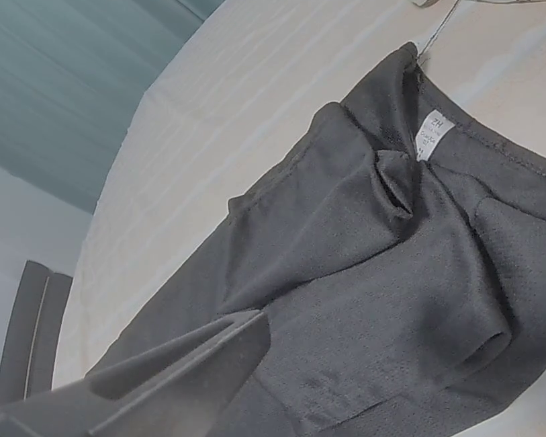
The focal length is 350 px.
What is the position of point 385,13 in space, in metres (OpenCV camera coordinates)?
(0.094, -0.189, 0.277)

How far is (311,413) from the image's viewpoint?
16.0cm

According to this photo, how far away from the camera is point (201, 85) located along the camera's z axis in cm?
69.5

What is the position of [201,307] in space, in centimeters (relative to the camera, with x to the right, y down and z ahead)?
(-6.1, 7.3, 30.7)

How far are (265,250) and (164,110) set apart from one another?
733mm

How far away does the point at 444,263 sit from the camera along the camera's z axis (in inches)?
5.57

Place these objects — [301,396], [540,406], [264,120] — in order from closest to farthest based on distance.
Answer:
[540,406]
[301,396]
[264,120]

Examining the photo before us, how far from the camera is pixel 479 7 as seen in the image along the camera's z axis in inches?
7.32

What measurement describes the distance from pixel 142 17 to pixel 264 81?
147.9 centimetres

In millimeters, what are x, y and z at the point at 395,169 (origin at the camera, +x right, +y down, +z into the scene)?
(59, -23, 164)

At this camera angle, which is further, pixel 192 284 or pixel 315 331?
pixel 192 284

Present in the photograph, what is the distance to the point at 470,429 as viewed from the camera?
0.384ft

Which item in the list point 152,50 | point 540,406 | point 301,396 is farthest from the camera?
point 152,50

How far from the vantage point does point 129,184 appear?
32.08 inches

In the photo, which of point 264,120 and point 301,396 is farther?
point 264,120

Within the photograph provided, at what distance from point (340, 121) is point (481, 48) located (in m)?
0.107

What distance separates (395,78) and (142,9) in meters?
1.717

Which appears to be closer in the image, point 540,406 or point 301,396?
point 540,406

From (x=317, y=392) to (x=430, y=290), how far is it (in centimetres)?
7.2

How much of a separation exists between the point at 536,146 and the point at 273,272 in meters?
0.171

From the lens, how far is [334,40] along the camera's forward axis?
333mm

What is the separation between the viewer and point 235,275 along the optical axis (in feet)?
0.897

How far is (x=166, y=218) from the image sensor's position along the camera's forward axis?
499 millimetres
